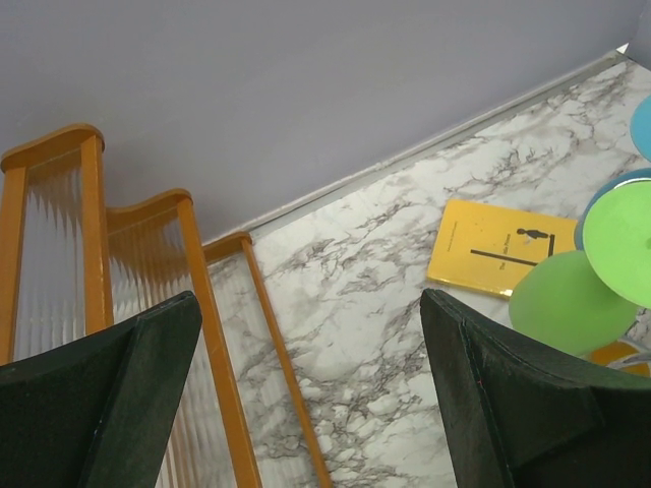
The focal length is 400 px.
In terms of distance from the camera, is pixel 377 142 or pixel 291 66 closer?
pixel 291 66

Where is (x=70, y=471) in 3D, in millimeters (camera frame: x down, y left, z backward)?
(42, 49, -75)

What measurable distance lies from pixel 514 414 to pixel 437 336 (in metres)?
0.05

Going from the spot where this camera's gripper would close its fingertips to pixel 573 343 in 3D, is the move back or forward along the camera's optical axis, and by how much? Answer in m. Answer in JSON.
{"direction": "forward", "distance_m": 0.149}

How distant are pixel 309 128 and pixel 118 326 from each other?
0.55 meters

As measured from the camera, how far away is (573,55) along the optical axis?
0.74 m

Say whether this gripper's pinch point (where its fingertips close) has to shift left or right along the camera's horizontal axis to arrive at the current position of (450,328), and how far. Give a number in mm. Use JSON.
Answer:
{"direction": "right", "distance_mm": 43}

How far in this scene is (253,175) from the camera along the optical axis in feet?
2.09

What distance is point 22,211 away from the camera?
15.50 inches

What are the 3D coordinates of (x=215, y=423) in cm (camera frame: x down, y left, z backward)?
(23.5, 15.4, -53.5)

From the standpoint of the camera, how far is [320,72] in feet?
1.81

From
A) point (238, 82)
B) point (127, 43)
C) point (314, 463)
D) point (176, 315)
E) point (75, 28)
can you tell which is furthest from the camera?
point (238, 82)

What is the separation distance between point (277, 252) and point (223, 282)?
0.10 metres

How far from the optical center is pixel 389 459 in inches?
18.79

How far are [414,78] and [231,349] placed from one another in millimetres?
504

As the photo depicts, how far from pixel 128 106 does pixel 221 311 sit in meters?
0.32

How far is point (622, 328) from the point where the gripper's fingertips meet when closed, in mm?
254

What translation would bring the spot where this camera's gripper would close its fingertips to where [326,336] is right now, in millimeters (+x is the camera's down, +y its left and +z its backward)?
(106, -3, -425)

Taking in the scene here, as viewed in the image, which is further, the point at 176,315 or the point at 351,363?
the point at 351,363

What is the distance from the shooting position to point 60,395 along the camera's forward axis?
7.1cm

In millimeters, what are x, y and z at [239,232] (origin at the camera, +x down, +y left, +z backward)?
(-28, 147, -655)

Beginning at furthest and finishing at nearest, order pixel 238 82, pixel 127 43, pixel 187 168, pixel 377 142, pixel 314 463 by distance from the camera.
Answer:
1. pixel 377 142
2. pixel 187 168
3. pixel 238 82
4. pixel 314 463
5. pixel 127 43

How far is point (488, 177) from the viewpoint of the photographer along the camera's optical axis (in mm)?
667

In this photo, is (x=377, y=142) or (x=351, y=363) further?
(x=377, y=142)

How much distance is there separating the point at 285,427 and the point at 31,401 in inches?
19.59

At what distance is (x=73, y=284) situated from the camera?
407 millimetres

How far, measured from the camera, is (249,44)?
0.48m
